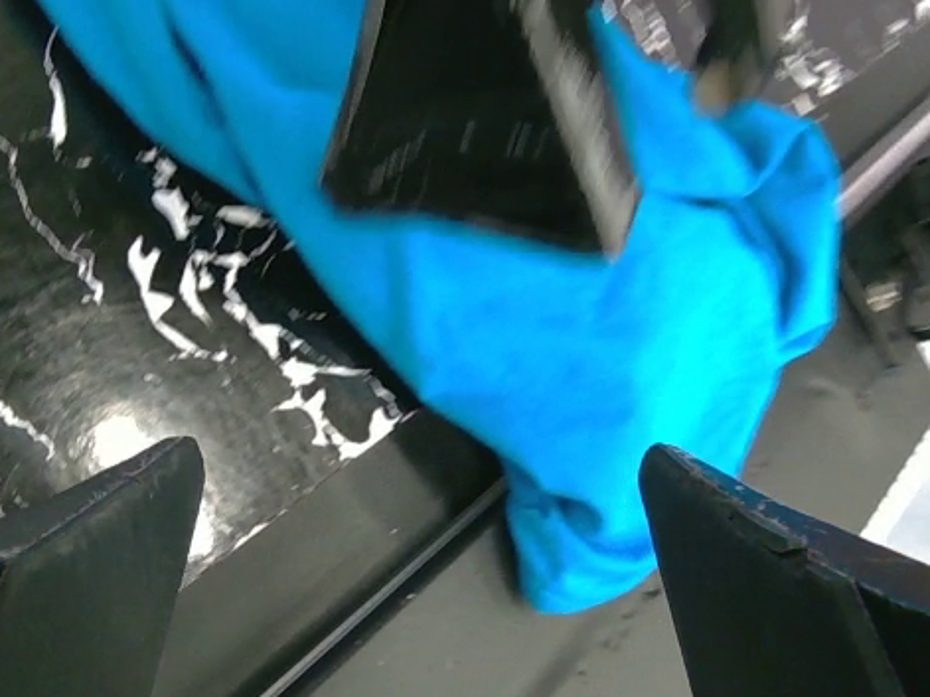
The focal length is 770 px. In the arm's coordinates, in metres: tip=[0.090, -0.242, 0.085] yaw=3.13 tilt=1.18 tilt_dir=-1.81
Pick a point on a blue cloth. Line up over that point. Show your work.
Blue cloth: pixel (212, 6)
Where the gripper would land: (288, 499)
Offset right in the image ≈ -0.041 m
Offset up in the image ≈ 0.119 m
Image right, in the arm's axes = (cos(yaw), sin(yaw)) = (cos(3.13), sin(3.13)) = (-1.000, 0.012)
Image up, in the arm's axes = (-sin(yaw), cos(yaw)) = (-0.012, -1.000)
Move = offset right × image right + offset up × image up = -0.041 × (-1.000, 0.012) + 0.119 × (-0.012, -1.000) = (0.040, -0.119) m
New position = tip + move = (0.090, -0.242) + (0.040, -0.119) = (0.130, -0.361) m
Length of the move = √(0.040² + (-0.119)²) = 0.126 m
Already lined up (within 0.02 m)? 0.126 ≥ 0.02, so no
